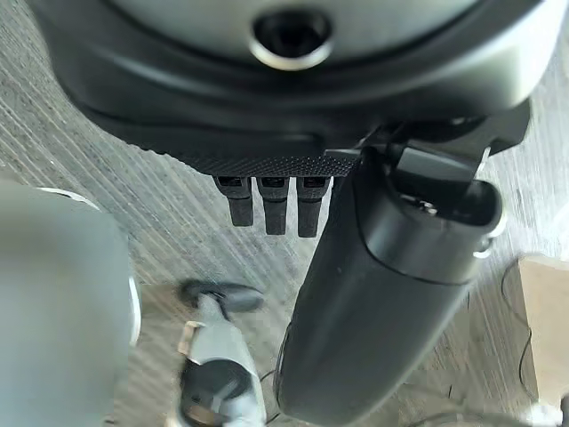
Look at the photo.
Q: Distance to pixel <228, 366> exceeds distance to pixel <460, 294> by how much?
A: 11.9 in
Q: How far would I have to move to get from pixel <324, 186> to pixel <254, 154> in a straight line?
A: 2.6 in
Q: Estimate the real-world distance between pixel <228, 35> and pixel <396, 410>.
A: 50.5 in
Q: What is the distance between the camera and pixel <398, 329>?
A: 2.8 in
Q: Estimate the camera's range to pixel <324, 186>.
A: 5.0 in
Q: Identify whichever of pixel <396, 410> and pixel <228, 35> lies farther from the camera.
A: Pixel <396, 410>
